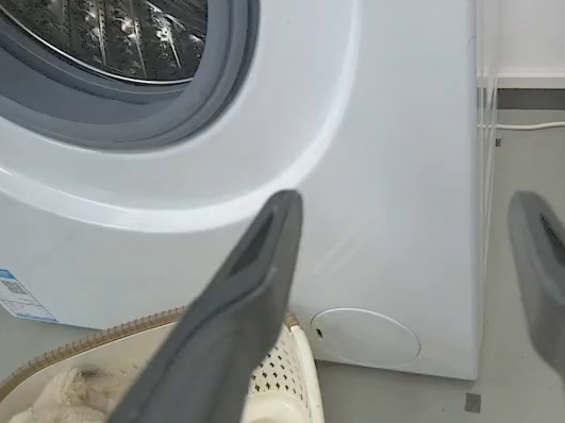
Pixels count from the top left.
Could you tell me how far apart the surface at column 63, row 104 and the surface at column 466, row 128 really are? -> 0.358 metres
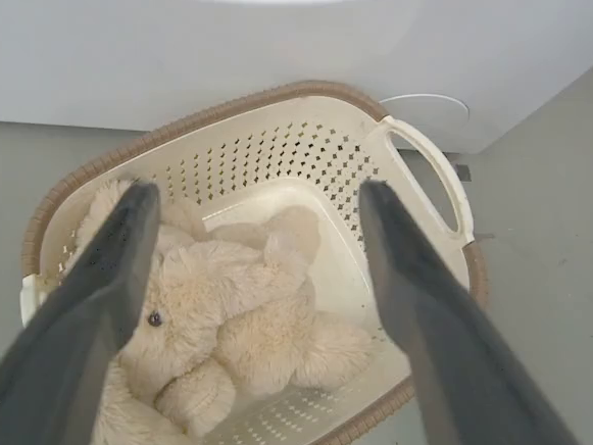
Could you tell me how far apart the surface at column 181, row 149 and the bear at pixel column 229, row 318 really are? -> 0.133 metres
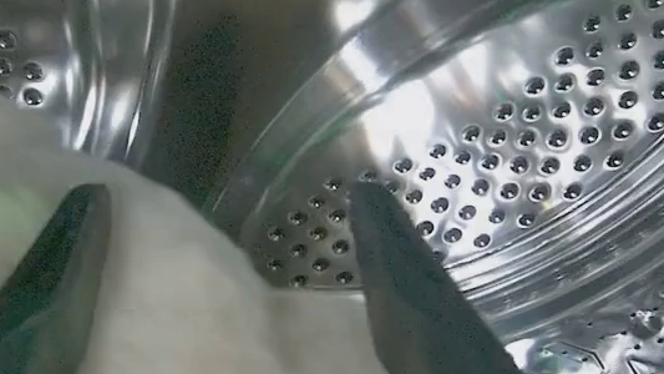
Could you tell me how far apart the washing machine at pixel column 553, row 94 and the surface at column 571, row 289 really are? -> 0.102 metres
